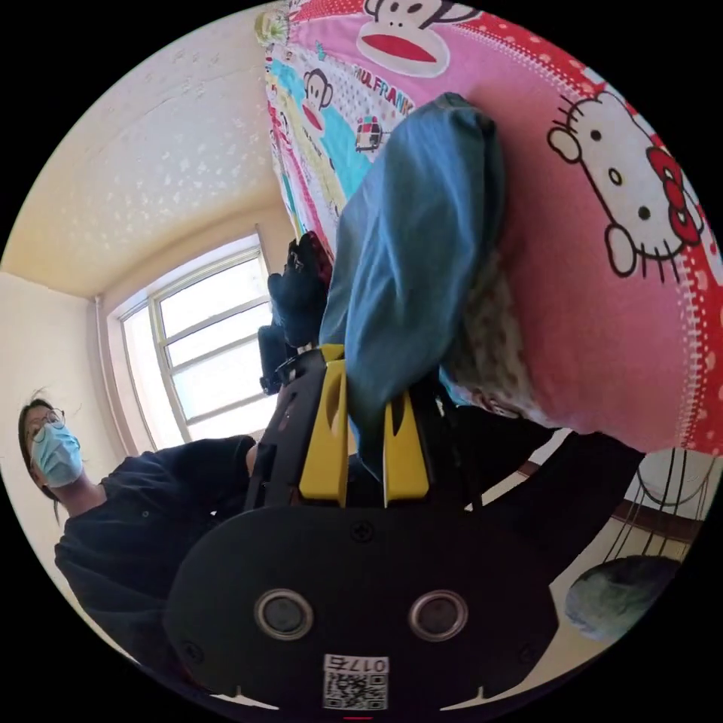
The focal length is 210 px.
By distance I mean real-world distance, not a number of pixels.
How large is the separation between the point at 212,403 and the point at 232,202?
5.884 feet

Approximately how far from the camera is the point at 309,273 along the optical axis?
618 millimetres

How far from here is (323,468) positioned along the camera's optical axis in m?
0.066

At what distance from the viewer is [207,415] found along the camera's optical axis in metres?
1.670

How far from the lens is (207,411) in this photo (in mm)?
1675

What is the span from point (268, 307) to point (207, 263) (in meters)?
0.798

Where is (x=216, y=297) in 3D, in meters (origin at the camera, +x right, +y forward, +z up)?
(-1.339, 1.615, 0.663)

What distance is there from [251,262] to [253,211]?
0.483m

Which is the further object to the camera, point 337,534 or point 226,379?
point 226,379

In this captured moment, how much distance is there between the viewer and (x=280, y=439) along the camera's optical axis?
0.244 feet

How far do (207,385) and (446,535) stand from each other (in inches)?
85.60

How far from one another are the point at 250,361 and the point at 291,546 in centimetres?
191.9

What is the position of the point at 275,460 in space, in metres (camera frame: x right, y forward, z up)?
(-0.031, 0.067, -0.032)

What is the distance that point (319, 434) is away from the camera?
77 mm

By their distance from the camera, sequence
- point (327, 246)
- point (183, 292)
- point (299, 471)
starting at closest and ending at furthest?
point (299, 471)
point (327, 246)
point (183, 292)

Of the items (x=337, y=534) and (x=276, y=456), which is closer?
(x=337, y=534)

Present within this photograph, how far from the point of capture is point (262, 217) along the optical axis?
145.8 cm

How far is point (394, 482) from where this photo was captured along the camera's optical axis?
0.062 m

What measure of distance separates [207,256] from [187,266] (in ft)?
0.718

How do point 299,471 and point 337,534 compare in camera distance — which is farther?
point 299,471

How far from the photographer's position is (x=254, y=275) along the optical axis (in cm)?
165.8

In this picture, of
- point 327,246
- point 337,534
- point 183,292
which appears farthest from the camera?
point 183,292

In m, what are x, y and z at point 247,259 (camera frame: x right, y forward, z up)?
(-1.047, 1.619, 1.001)
